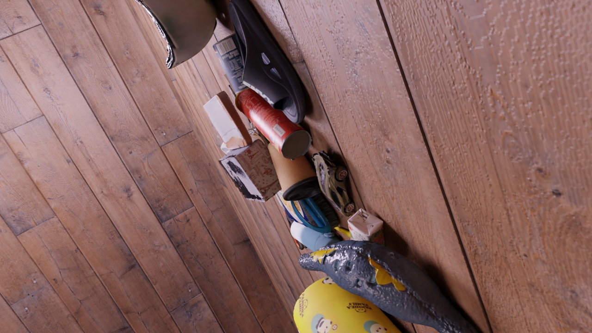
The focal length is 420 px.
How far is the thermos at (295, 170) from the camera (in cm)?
91.4
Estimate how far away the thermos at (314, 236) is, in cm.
108.6
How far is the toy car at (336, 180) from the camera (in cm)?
80.1
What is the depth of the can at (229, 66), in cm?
87.7
